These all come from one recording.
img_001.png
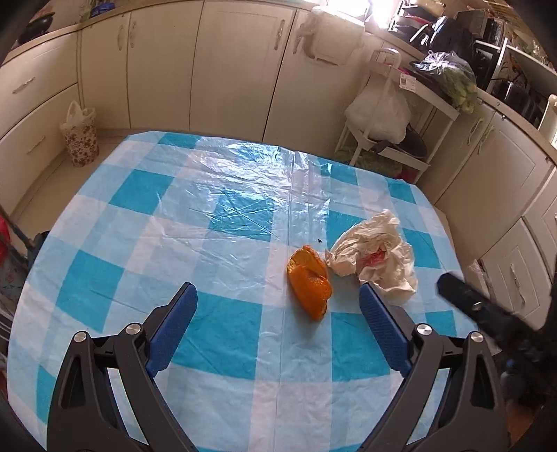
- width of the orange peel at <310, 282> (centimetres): 2.9
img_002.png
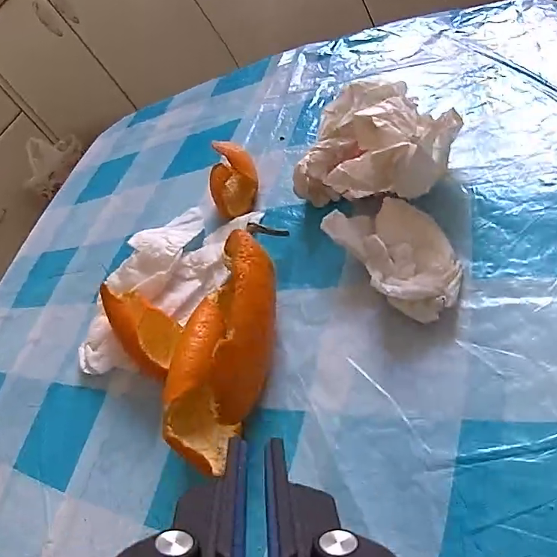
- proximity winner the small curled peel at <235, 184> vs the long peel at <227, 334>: long peel
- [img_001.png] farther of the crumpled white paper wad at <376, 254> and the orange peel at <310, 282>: crumpled white paper wad
